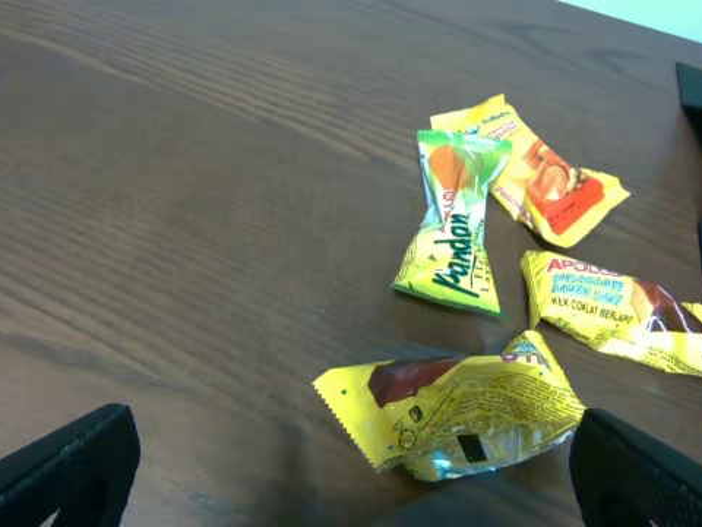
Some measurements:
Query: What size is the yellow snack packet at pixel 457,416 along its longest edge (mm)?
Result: around 91 mm
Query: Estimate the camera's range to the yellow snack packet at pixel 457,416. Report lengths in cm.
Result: around 18.2 cm
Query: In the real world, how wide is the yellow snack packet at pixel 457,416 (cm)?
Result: around 4.6 cm
